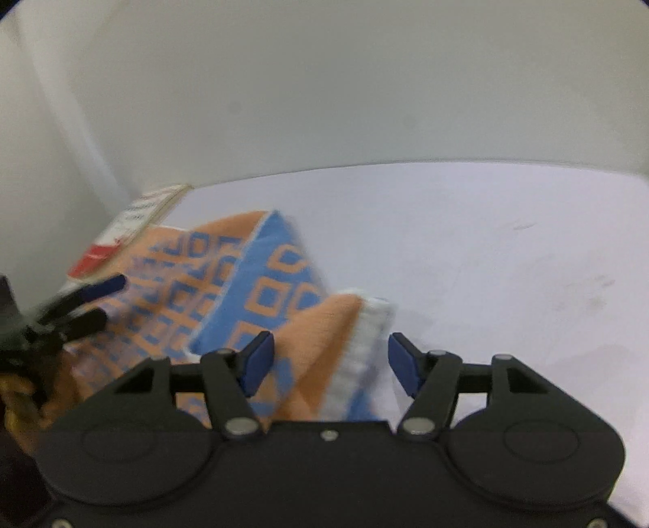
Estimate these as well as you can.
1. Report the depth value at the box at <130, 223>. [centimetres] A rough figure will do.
52 centimetres
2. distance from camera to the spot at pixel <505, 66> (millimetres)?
237 millimetres
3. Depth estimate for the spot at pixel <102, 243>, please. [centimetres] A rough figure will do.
51 centimetres
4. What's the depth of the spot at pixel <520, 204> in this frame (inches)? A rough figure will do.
11 inches
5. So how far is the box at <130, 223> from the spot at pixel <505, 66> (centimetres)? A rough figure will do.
69 centimetres
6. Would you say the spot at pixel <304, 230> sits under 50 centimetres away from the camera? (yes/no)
yes
